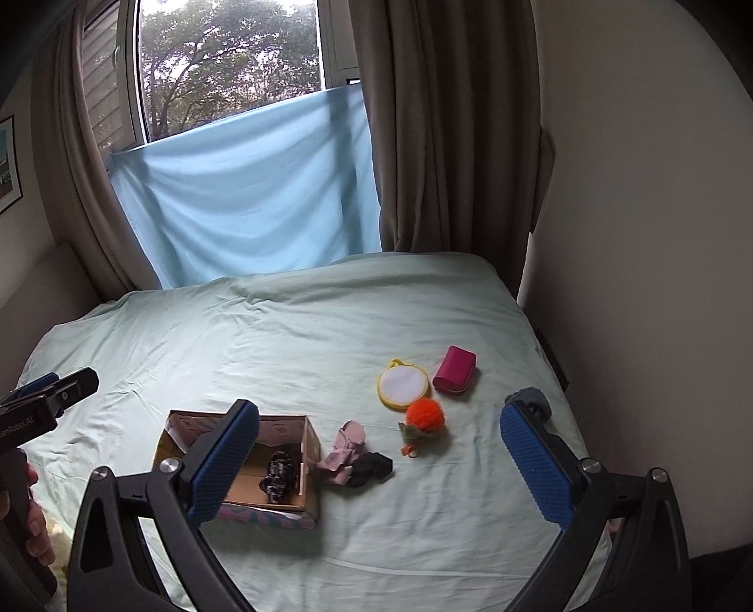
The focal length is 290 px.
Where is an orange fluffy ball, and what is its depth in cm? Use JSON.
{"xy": [424, 413], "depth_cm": 48.1}
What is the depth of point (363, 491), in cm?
43.8
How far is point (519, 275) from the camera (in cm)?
96.9
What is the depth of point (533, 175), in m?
0.722
